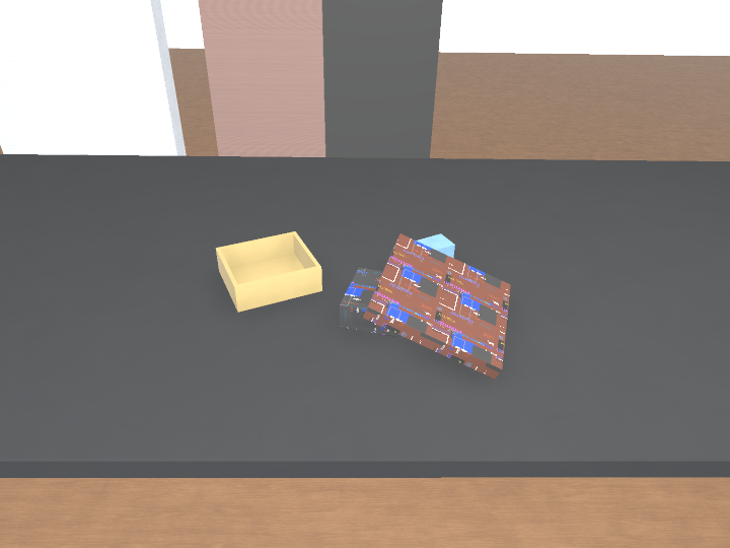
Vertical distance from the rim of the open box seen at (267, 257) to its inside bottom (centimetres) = 3
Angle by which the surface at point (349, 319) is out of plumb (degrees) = 0
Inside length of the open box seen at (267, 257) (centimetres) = 11
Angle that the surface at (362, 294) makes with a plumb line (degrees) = 90
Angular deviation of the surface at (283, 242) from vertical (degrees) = 1
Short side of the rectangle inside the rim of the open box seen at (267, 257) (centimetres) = 10
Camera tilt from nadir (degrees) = 56
